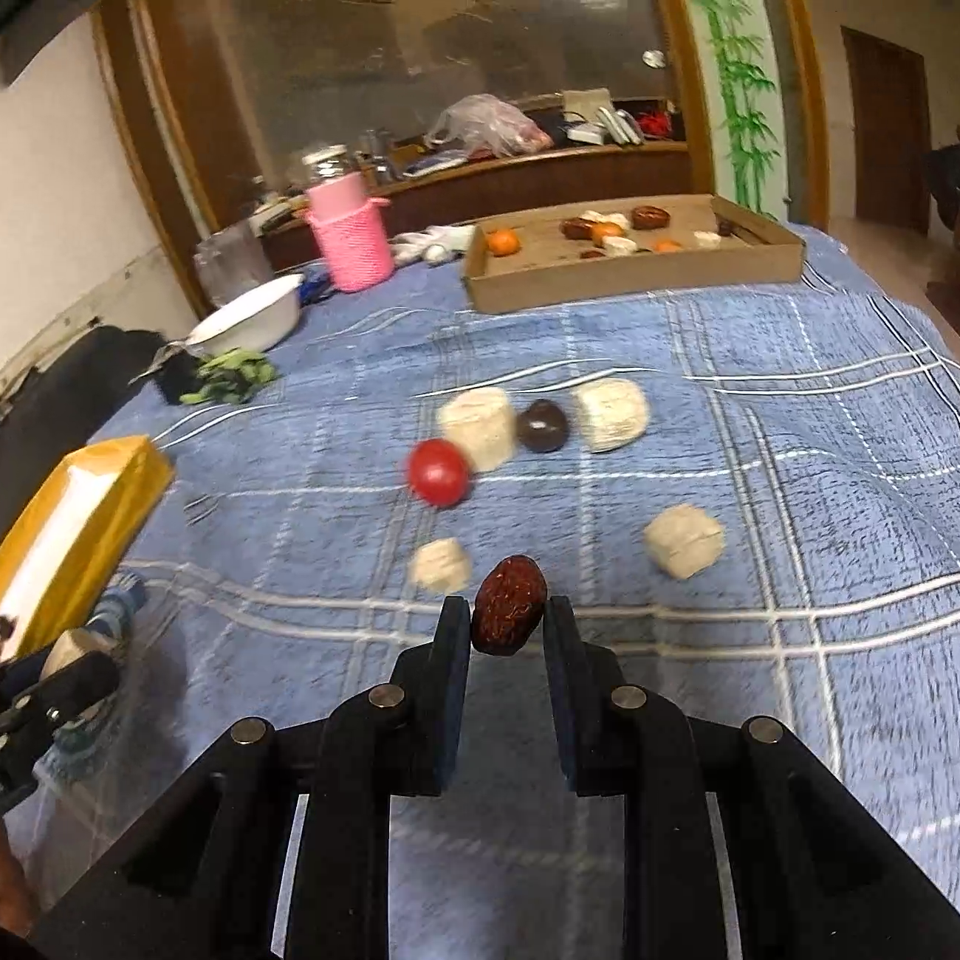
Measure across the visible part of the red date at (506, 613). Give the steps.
Physical size ≈ 3.0 cm
Edge pixels: (494, 655), (524, 555)
Size in the image = sqrt((524 - 494)^2 + (655 - 555)^2) = 104 px
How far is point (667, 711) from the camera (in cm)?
6.9
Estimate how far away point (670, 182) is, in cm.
66.2
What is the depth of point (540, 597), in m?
0.12
